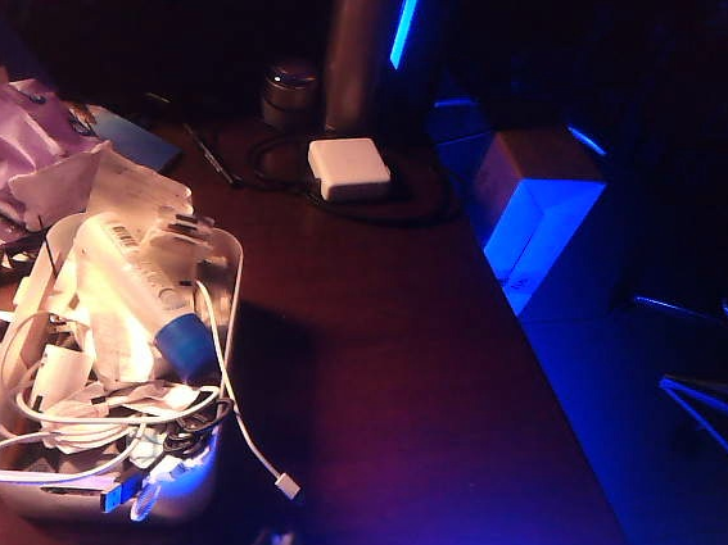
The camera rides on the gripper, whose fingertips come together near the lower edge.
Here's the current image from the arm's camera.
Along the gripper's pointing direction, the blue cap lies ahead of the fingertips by 0.296 m.
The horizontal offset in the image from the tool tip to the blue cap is 0.105 m left.
